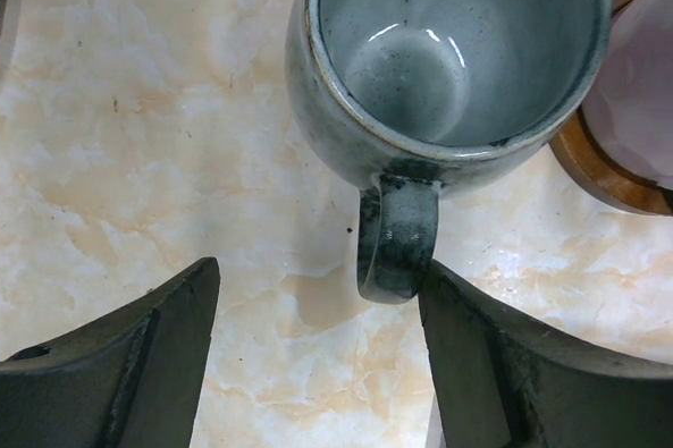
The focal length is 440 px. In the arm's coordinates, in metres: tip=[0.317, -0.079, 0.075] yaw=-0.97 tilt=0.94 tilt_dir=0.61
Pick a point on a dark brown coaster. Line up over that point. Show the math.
Dark brown coaster: pixel (594, 170)
Where the gripper would land: (321, 263)
Offset right in the picture ≈ 0.121 m
Offset up in the picture ≈ 0.041 m
Picture right, in the arm's axes = (cos(yaw), sin(yaw)) = (cos(-0.97), sin(-0.97)) = (0.565, -0.825)
Picture up, in the arm's axes = (-sin(yaw), cos(yaw)) = (0.825, 0.565)
Move = offset right × picture right + offset up × picture up = 0.121 × (0.565, -0.825) + 0.041 × (0.825, 0.565) = (0.102, -0.077) m
Goal = tip + move = (0.317, -0.079) + (0.102, -0.077) = (0.419, -0.156) m
Length of the move = √(0.102² + (-0.077)²) = 0.128 m
Lined up already (within 0.02 m)? 0.128 ≥ 0.02, so no
